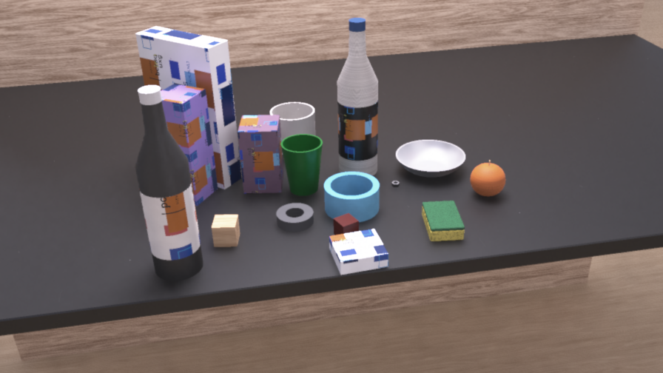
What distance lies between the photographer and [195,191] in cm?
122.1

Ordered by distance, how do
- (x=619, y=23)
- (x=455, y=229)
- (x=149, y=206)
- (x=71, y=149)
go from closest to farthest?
(x=149, y=206)
(x=455, y=229)
(x=71, y=149)
(x=619, y=23)

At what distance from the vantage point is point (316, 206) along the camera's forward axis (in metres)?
1.223

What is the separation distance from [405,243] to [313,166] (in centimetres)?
23.3

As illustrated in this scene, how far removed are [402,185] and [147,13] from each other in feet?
2.959

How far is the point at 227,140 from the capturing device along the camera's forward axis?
125.5cm

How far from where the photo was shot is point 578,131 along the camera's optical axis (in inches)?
57.81

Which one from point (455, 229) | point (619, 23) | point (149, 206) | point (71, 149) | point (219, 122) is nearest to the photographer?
point (149, 206)

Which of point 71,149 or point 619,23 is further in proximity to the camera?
point 619,23

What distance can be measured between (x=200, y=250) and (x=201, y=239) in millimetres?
86

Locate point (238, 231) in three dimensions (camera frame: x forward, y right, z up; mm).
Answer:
(1138, -157, -76)

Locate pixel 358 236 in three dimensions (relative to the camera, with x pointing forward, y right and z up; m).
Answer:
(1.090, 0.044, -0.081)

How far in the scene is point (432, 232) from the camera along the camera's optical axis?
110.8 centimetres

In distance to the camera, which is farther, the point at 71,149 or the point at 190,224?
the point at 71,149

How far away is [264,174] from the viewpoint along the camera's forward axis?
1.250m

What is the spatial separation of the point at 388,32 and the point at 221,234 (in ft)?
3.312

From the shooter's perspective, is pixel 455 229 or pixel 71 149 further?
pixel 71 149

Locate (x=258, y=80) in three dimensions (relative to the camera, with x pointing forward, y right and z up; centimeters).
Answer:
(178.7, -19.3, 28.2)

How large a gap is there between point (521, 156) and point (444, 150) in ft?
0.521

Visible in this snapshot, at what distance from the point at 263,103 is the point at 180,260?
697mm

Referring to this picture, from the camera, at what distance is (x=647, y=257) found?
8.678 ft

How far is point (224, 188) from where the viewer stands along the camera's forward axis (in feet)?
4.212

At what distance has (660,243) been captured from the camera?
3.711 ft
